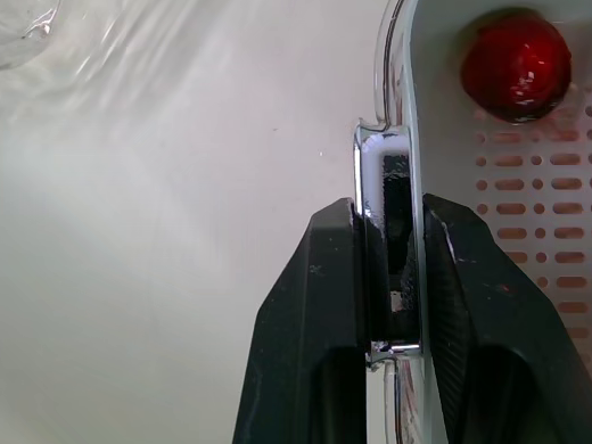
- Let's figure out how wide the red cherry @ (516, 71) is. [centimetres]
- About 3.0 centimetres
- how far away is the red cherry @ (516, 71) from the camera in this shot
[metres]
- About 0.122 metres
